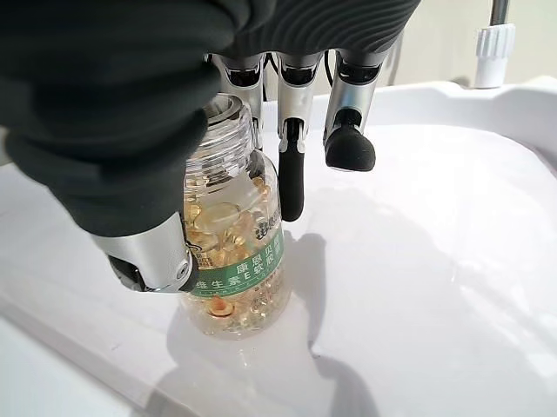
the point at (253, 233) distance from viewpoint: 10.4 cm
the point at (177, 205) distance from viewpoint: 6.2 cm
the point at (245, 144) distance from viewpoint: 9.7 cm
